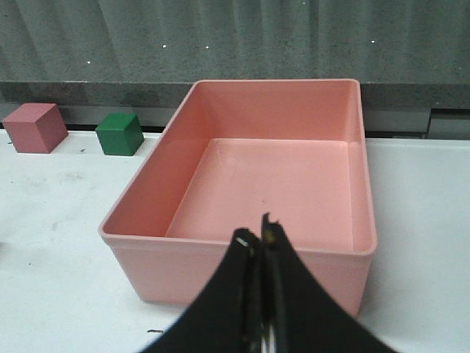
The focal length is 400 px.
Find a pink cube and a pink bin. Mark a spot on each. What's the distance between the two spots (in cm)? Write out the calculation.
Pink cube: at (36, 128), depth ≈ 63.4 cm
Pink bin: at (248, 149), depth ≈ 61.9 cm
Offset across the image ≈ 33.3 cm
Depth offset = 63.4 − 61.9 = 1.5 cm
Total distance = √(offset across the image² + depth offset²) = √(33.3² + 1.5²) = 33.3 cm
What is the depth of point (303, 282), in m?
0.083
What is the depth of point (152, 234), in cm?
45.2
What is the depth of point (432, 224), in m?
0.469
